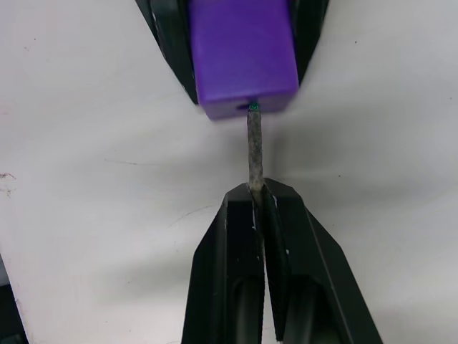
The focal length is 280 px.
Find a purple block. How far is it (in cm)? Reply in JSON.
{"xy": [242, 42], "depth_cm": 8.1}
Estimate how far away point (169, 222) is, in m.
0.11
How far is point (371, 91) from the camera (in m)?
0.10
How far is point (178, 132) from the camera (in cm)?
10.5
